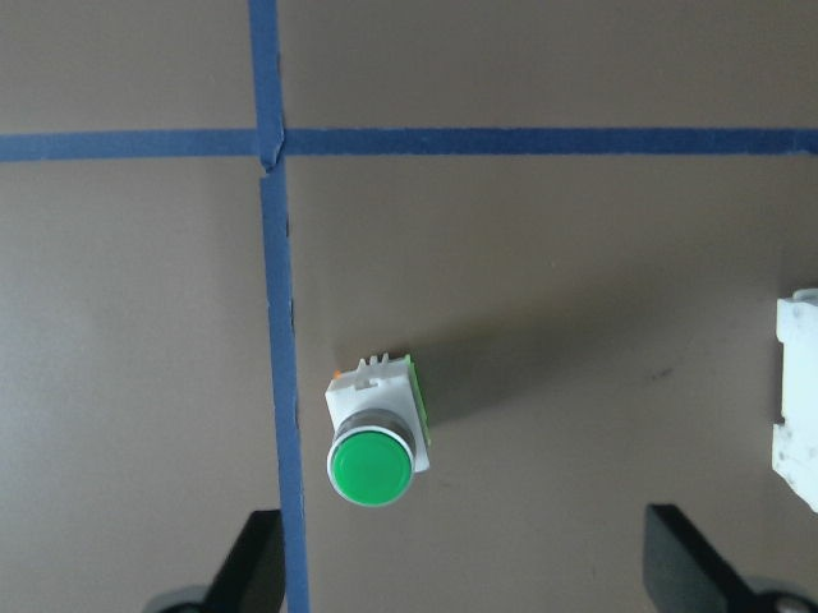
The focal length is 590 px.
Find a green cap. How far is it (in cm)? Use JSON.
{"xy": [371, 462], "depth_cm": 17.8}
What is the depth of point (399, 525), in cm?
24.9
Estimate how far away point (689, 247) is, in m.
0.224
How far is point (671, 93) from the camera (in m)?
0.212
